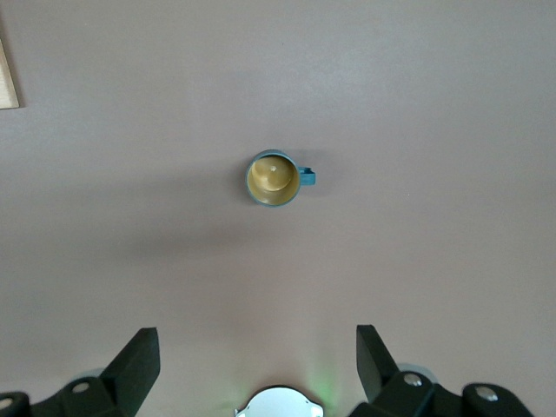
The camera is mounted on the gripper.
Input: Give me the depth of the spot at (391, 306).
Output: around 0.666 metres
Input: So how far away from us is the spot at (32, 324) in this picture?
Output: around 0.661 metres
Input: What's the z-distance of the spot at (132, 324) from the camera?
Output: around 0.665 metres
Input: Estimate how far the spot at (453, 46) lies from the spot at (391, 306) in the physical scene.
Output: around 0.478 metres
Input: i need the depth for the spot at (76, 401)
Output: around 0.097 metres
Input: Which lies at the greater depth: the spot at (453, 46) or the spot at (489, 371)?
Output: the spot at (489, 371)
